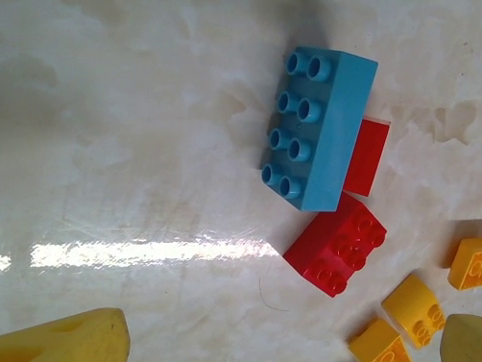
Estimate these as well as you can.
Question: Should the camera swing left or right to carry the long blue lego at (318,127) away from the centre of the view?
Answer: Left.

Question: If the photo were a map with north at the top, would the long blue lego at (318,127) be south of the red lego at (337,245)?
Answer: No.

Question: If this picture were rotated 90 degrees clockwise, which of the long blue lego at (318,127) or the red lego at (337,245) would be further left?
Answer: The red lego.

